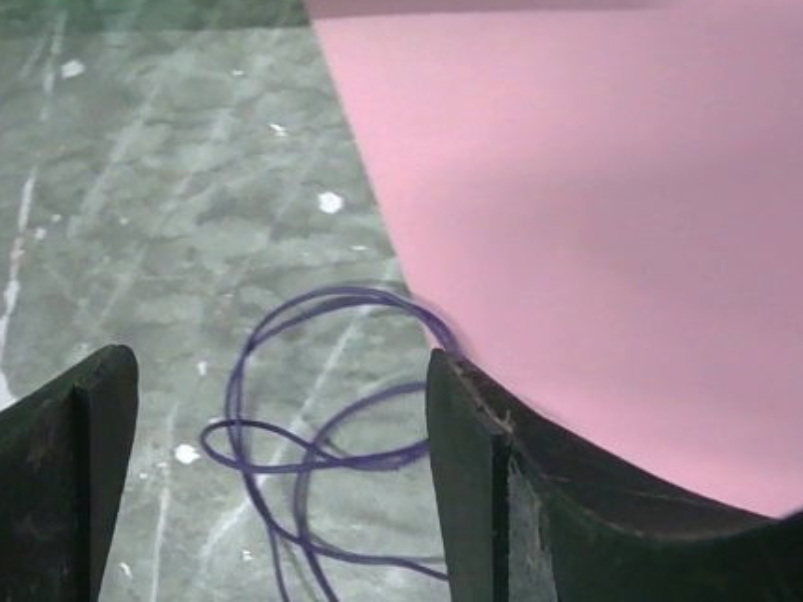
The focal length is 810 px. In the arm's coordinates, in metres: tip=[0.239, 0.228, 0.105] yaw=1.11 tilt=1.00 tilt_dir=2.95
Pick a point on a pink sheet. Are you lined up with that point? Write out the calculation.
Pink sheet: pixel (718, 181)
Spot straight below the gripper: (418, 358)
Error right in the picture ≈ 0.081 m
Error up in the picture ≈ 0.046 m
Picture right, in the arm's axes = (cos(yaw), sin(yaw)) = (cos(1.11), sin(1.11)) = (0.445, 0.896)
Picture up, in the arm's axes = (-sin(yaw), cos(yaw)) = (-0.896, 0.445)
Move = error right × picture right + error up × picture up = 0.081 × (0.445, 0.896) + 0.046 × (-0.896, 0.445) = (-0.005, 0.093) m
New position = tip + move = (0.239, 0.228) + (-0.005, 0.093) = (0.234, 0.321) m
Length of the move = √((-0.005)² + 0.093²) = 0.093 m
Lined up (within 0.02 m)? 0.093 ≥ 0.02, so no
